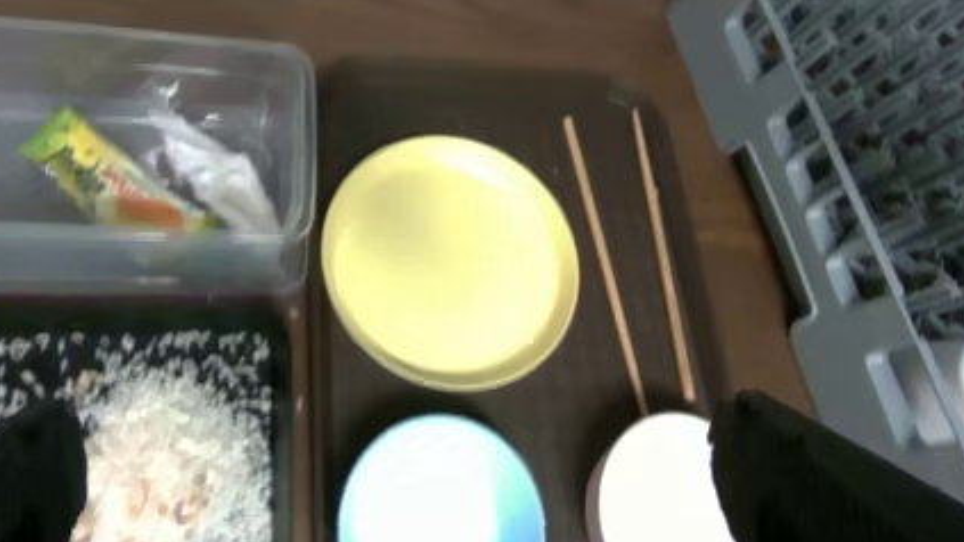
**Question:** Where is the light-blue bowl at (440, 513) left-right relative to the gripper fingers, and how far (cm)?
**Answer:** 2.9cm to the right.

**Question:** Where is the light-blue bowl vertically relative to where my hand is pointing, in the wrist camera image (cm)?
**Answer:** 31.3cm down.

**Question:** Can you tell how far the light-blue bowl is from the camera (cm)?
**Answer:** 45.0cm.

